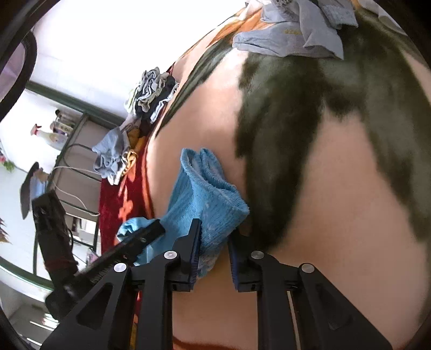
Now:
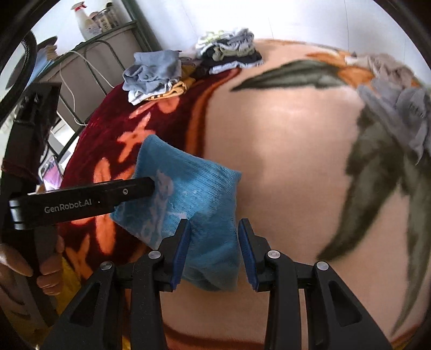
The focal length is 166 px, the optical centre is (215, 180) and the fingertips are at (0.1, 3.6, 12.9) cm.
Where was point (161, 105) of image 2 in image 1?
[129, 176]
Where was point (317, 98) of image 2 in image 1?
[204, 90]
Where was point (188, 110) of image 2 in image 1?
[140, 172]
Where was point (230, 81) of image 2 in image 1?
[156, 127]
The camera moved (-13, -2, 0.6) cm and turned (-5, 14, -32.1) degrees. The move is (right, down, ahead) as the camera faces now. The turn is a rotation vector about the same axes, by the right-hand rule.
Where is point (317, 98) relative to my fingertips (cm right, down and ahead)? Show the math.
In image 1: (204, 90)
Lens distortion: too large to triangulate
Estimated depth ≈ 17.4 cm
Right of the camera ≈ 14.0 cm
Down from the camera ≈ -11.2 cm
From the fingertips = (right, down, depth) - fingertips = (14.0, -11.2, 17.4) - (0.1, 3.6, 12.9) = (13.9, -14.8, 4.5) cm
Between the fingers? no
